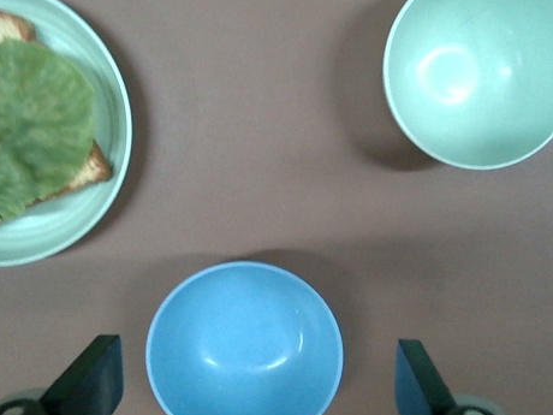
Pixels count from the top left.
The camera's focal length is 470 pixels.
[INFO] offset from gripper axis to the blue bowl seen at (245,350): 2.4 cm left, then 8.4 cm down
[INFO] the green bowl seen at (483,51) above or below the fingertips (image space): above
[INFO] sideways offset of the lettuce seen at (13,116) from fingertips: 17.9 cm left
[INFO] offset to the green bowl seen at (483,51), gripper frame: 15.7 cm right, then 14.9 cm up, then 19.9 cm forward
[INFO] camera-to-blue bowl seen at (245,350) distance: 36.7 cm
